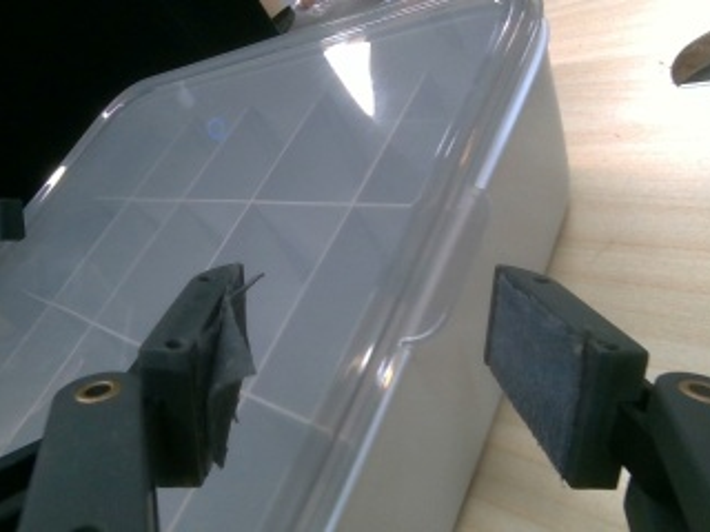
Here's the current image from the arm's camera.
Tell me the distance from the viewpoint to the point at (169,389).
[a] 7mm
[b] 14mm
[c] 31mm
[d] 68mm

d

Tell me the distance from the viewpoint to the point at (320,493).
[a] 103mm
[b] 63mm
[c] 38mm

a

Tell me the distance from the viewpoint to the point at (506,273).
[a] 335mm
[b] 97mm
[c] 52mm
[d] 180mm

b

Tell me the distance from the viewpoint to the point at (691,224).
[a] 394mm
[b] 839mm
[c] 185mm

c

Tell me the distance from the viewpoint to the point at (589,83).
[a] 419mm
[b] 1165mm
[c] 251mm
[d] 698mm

c

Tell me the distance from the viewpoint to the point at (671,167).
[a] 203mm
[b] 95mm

a

